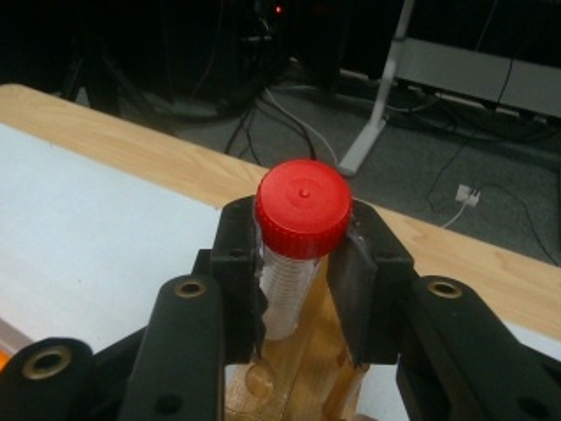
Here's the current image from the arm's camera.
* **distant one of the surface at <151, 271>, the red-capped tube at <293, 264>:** The surface at <151, 271>.
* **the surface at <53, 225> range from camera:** 0.295 m.
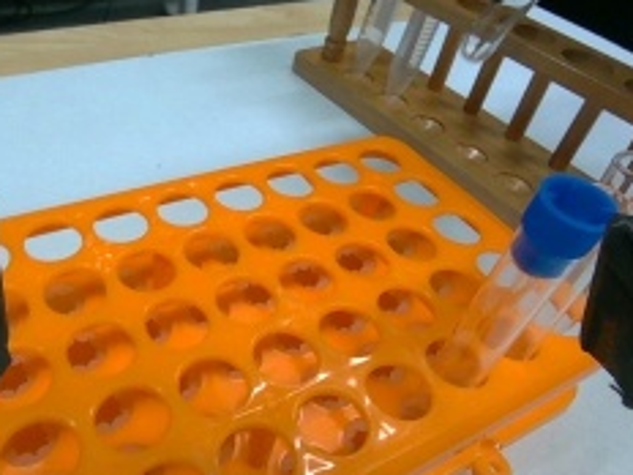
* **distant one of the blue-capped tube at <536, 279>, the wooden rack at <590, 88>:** The wooden rack.
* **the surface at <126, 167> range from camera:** 0.284 m.
